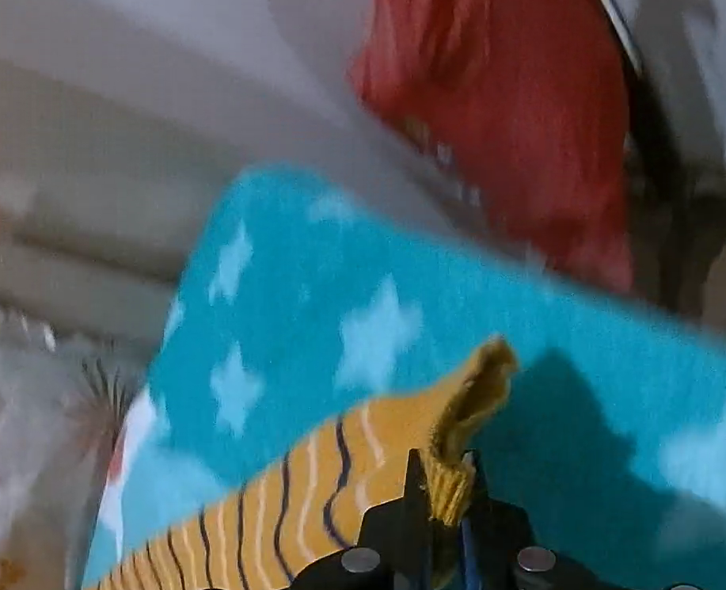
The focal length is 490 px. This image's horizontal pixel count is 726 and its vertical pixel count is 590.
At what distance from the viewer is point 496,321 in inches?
7.76

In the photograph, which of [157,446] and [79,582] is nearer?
[157,446]

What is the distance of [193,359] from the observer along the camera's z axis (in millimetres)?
357

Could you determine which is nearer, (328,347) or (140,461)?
(328,347)

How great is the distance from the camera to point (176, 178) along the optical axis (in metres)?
0.401

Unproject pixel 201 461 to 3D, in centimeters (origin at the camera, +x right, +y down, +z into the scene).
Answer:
(-11.1, 10.8, 30.1)

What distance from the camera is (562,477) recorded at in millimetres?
152

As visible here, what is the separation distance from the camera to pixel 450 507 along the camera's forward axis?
9.6cm

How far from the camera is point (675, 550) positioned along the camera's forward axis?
115 millimetres

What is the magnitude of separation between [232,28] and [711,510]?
53.6 centimetres

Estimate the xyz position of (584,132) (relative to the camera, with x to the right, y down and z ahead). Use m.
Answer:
(0.197, -0.154, 0.396)

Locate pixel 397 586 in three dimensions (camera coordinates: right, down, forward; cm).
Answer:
(0.5, 5.0, 7.2)

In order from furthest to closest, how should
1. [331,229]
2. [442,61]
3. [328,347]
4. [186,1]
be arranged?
[186,1]
[442,61]
[331,229]
[328,347]

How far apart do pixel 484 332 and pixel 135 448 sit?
324 mm

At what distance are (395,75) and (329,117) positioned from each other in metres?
0.206

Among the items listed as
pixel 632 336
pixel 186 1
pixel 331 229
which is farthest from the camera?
pixel 186 1

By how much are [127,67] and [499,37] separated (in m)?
0.331

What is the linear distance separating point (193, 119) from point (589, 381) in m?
0.437

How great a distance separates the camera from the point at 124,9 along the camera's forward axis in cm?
36.3

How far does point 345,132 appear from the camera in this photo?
57.4 cm

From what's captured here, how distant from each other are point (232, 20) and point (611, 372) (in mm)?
478

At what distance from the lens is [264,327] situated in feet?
1.003

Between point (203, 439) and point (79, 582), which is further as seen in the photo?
point (79, 582)
